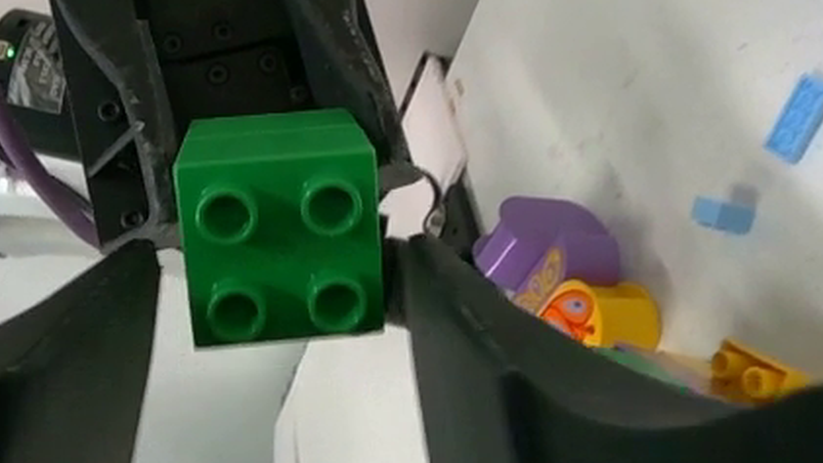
The gripper tips — how far from the green brick seen at (276, 192)?
~2.8 cm
